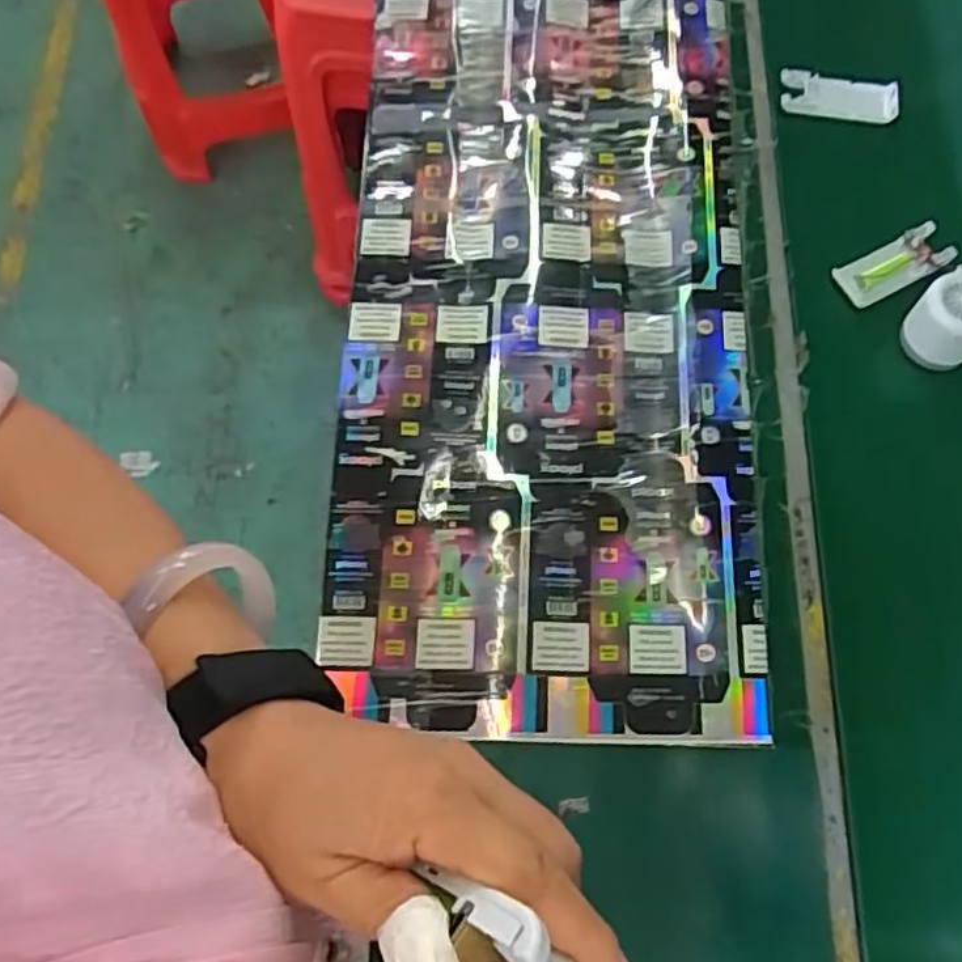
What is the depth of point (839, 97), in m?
0.698
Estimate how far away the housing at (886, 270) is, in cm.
65.8
